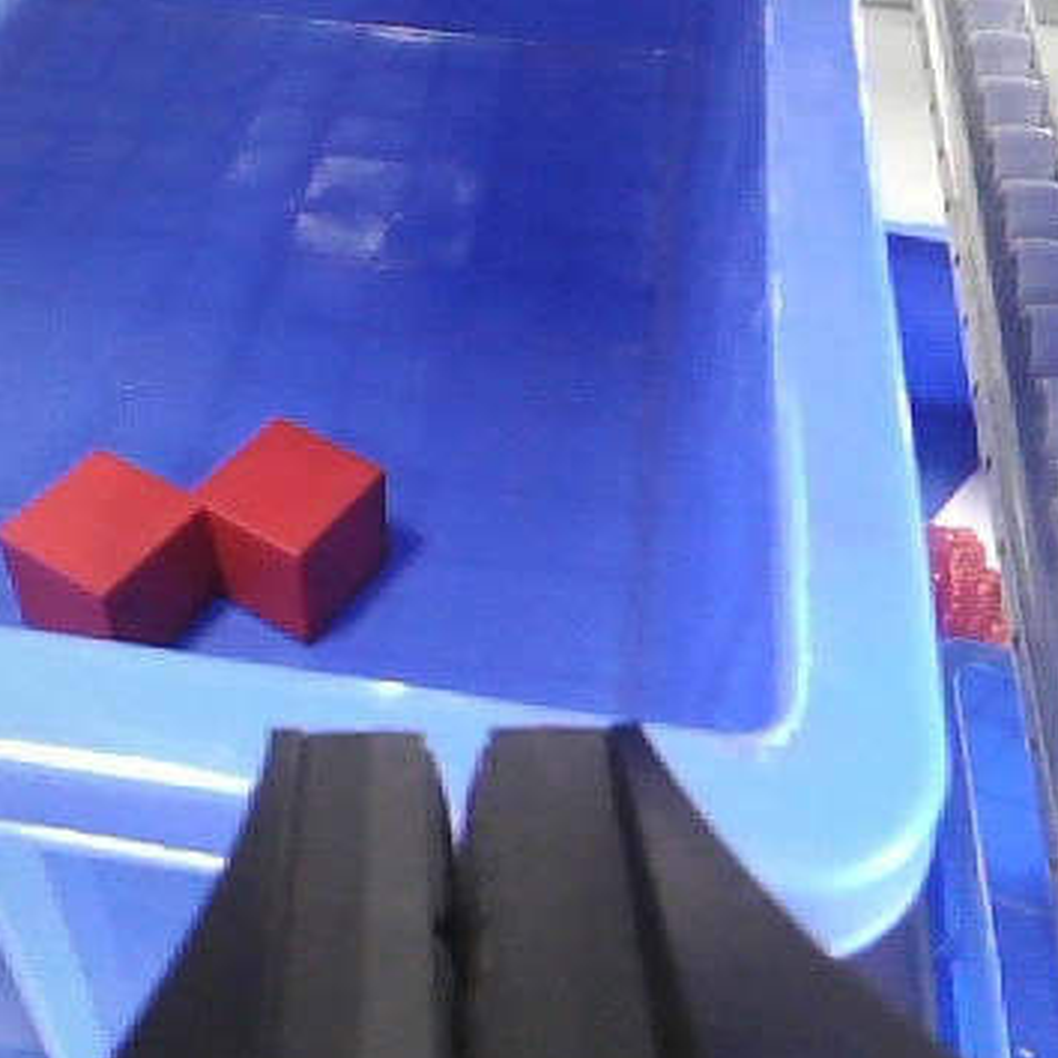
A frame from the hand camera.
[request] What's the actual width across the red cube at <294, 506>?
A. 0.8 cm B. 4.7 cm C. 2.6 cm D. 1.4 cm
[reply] B
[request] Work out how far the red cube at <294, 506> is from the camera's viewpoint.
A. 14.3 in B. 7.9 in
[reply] A
